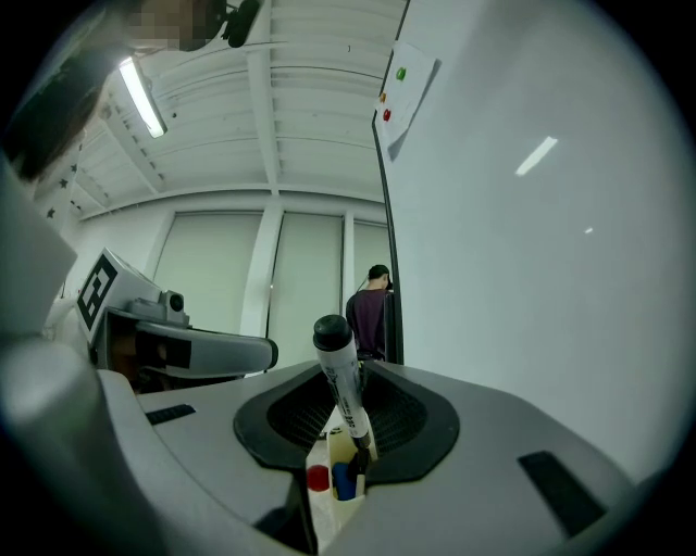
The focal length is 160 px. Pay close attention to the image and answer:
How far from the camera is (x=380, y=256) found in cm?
214.7

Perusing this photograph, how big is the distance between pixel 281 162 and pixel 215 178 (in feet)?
3.302

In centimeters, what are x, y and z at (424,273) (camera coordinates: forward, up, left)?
(18.0, 0.4, -8.7)

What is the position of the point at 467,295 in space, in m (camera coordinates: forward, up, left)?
(0.117, -0.016, -0.096)

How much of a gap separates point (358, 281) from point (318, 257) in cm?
57.9

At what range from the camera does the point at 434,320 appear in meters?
0.157

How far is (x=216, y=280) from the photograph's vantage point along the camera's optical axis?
1676mm

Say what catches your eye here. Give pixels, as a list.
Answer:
- blue marker (343, 481)
- red marker (317, 477)
- cream box (325, 519)

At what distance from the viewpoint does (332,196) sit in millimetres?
1989

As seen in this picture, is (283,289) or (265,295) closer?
(265,295)

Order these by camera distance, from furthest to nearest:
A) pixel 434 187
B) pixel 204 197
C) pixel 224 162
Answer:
pixel 204 197 > pixel 224 162 > pixel 434 187

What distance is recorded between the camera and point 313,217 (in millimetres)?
2087

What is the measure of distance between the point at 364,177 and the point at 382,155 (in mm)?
1783

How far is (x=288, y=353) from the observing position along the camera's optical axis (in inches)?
66.98

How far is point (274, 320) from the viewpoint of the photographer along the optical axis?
5.726 ft

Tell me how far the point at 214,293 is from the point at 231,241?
68.0 cm

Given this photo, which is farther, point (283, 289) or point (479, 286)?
point (283, 289)

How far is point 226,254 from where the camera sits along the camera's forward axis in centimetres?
176.1
